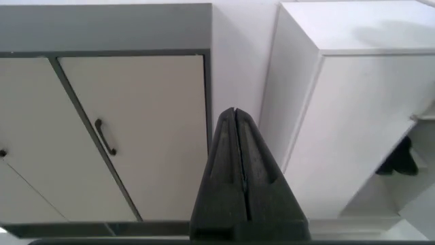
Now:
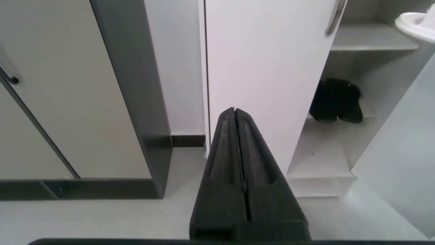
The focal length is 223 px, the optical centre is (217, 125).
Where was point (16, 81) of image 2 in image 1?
[114, 152]
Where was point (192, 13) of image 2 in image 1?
[255, 69]
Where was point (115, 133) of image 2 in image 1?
[190, 188]
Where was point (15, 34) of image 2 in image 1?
[127, 120]
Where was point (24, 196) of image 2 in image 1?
[84, 232]
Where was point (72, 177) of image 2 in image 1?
[135, 220]
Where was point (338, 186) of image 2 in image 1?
[382, 224]
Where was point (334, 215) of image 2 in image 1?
out of view
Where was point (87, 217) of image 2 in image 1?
out of view
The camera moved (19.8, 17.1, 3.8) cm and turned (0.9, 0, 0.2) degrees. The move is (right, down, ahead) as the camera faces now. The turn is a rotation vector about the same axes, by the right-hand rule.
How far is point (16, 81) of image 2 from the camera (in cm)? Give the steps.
Same point in image 1: (114, 152)
Lens distortion: small
Without the rotation = (114, 152) rotated by (-0.9, 0, -0.2) degrees = (114, 156)
Shift in x = 114 − 16 = 98 px
Pixels from centre = 114 − 217 = -103 px
Depth = (focal length × move right − pixels from centre × move ahead) ÷ shift = (223 × 19.8 − (-103) × 3.8) ÷ 98 = (4415.4 − (-391.4)) ÷ 98 = 4806.8 ÷ 98 = 49.0 cm
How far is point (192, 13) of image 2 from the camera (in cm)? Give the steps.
Same point in image 1: (255, 69)
Lens distortion: small
Without the rotation = (255, 69) rotated by (-0.9, 0, -0.2) degrees = (255, 73)
Shift in x = 255 − 192 = 63 px
Pixels from centre = 255 − 217 = 38 px
Depth = (focal length × move right − pixels from centre × move ahead) ÷ shift = (223 × 19.8 − 38 × 3.8) ÷ 63 = (4415.4 − 144.4) ÷ 63 = 4271 ÷ 63 = 67.8 cm
